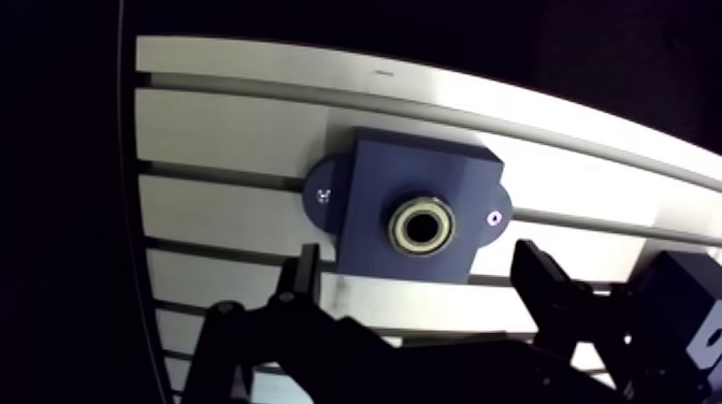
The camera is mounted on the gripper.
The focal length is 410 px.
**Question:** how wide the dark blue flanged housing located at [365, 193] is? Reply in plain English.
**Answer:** The width across the dark blue flanged housing located at [365, 193] works out to 8 centimeters.

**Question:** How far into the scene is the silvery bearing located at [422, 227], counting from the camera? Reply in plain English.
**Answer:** The silvery bearing located at [422, 227] lies at roughly 20 centimeters from the camera.

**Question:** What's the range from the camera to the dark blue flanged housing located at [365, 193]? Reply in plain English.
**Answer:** The dark blue flanged housing located at [365, 193] sits 20 centimeters from the camera.

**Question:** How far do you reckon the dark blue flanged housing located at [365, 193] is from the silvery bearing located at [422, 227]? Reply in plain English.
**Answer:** Straight-line distance, the dark blue flanged housing located at [365, 193] to the silvery bearing located at [422, 227]: 3 centimeters.

